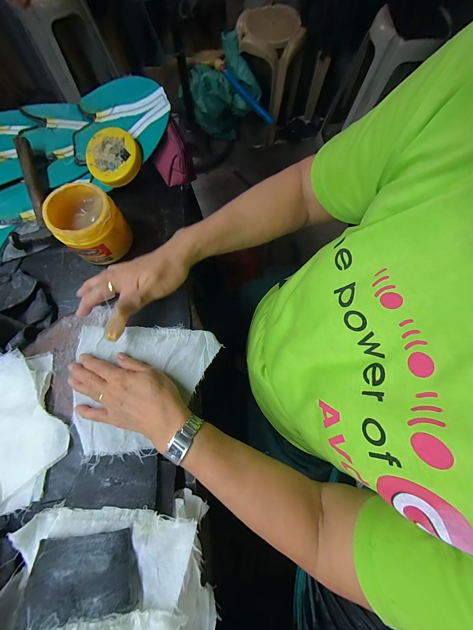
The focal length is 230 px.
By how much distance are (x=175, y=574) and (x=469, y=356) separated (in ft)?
1.123

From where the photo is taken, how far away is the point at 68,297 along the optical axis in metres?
0.381

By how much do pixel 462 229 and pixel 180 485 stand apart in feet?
1.279

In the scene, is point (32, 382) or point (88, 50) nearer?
point (32, 382)

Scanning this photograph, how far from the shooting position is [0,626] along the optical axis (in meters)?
0.260

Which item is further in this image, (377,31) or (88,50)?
(88,50)

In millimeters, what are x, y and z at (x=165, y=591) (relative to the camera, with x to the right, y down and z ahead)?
(-74, 289, 241)

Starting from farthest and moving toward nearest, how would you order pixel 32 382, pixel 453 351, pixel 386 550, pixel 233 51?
pixel 233 51, pixel 32 382, pixel 386 550, pixel 453 351

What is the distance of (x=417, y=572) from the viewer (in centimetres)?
16.3

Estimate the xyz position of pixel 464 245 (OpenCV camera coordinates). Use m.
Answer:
(0.137, -0.042, 0.139)

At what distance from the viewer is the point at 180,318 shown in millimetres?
347

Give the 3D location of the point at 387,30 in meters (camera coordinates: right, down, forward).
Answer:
(0.528, -0.995, 0.809)

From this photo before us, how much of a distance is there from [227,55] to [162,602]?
1843mm

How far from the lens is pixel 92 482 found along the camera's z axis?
28.4 centimetres

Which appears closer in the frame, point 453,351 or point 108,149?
point 453,351

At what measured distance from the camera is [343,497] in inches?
10.03

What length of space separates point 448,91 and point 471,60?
1.4 centimetres

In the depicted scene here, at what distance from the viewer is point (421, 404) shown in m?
0.164

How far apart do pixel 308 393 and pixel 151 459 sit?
0.216 meters

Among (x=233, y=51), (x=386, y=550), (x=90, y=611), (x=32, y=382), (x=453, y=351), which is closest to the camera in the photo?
(x=453, y=351)

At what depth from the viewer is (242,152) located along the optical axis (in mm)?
1351

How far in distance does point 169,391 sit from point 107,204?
0.891ft

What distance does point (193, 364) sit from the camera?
0.333m
